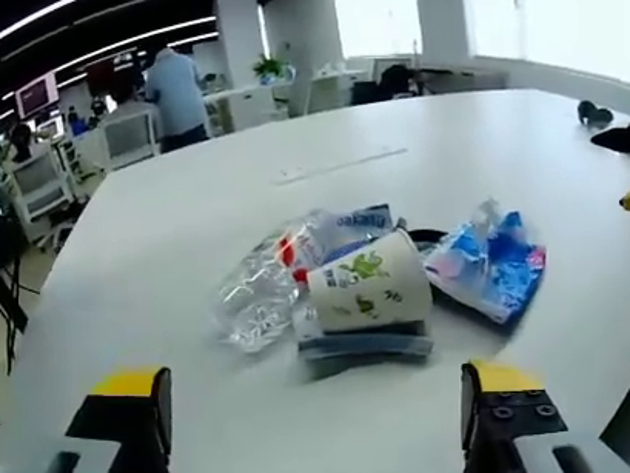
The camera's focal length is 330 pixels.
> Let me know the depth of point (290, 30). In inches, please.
205 inches
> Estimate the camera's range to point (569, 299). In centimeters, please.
24 centimeters
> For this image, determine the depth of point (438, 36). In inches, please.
102 inches
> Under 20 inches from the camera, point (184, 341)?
yes
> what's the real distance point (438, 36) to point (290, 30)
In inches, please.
144 inches
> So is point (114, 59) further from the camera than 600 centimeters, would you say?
no
